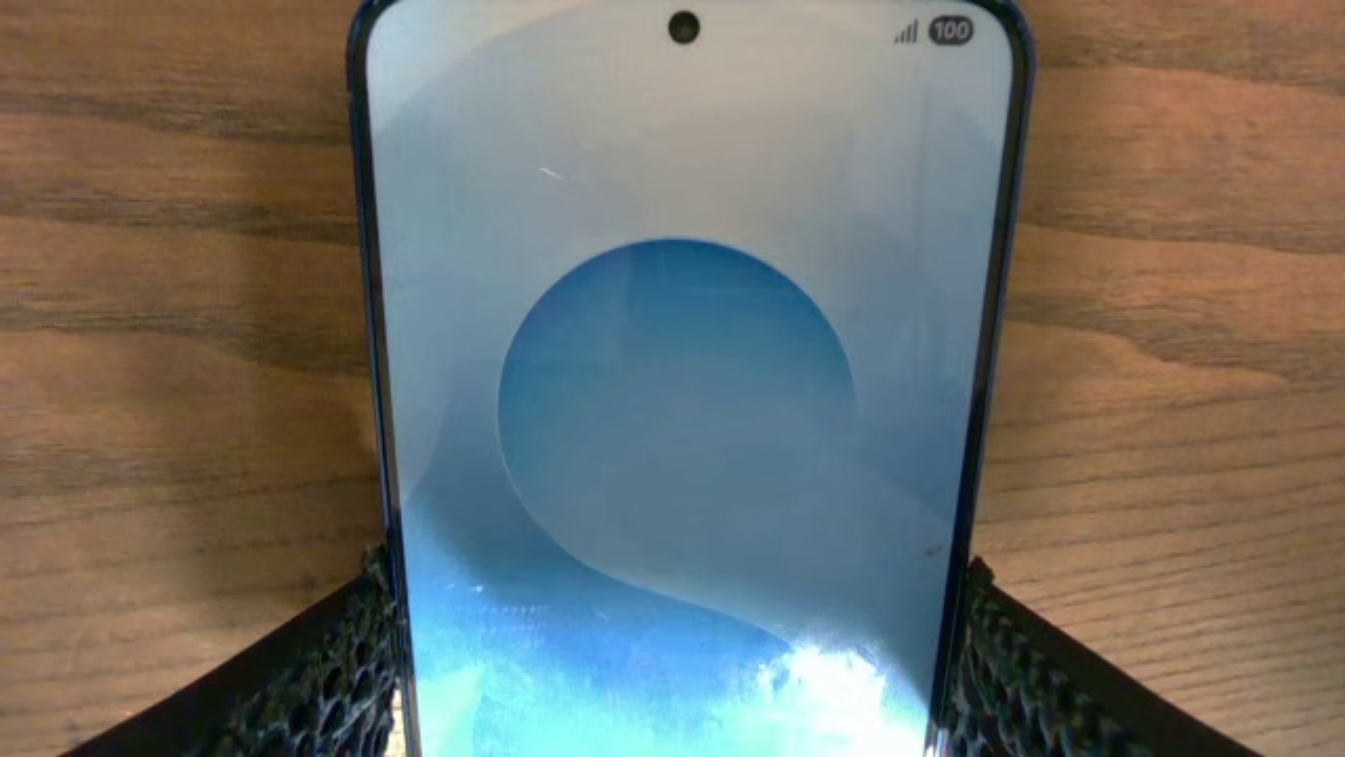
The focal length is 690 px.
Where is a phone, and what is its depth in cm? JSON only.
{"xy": [688, 186], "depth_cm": 7.7}
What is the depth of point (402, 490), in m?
0.08
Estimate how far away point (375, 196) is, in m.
0.07
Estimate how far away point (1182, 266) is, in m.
0.11
